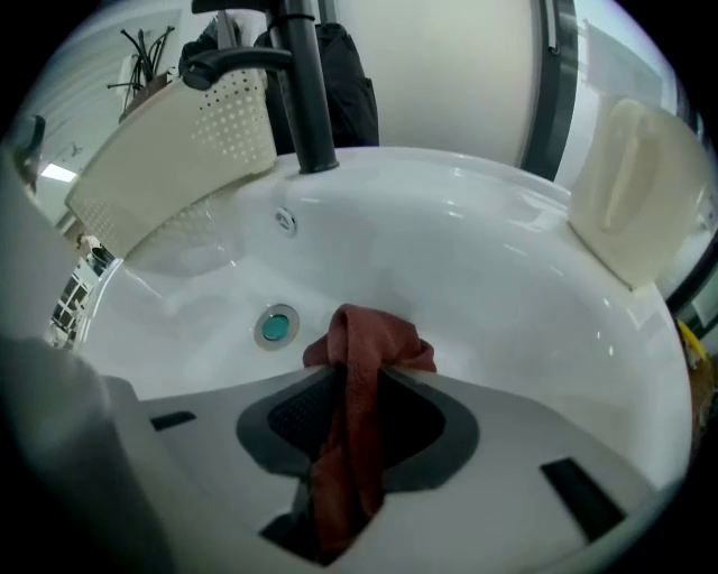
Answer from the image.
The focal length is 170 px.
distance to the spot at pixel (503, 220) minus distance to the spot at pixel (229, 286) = -0.156 m
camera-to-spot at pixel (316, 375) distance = 0.090 m
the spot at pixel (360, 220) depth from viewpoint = 0.121 m
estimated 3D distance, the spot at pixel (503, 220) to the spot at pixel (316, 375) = 0.141 m
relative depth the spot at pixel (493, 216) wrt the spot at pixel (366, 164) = -0.065 m
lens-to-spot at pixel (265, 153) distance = 0.164 m
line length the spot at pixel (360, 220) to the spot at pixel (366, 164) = 0.074 m
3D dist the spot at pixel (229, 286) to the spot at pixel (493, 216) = 0.322 m
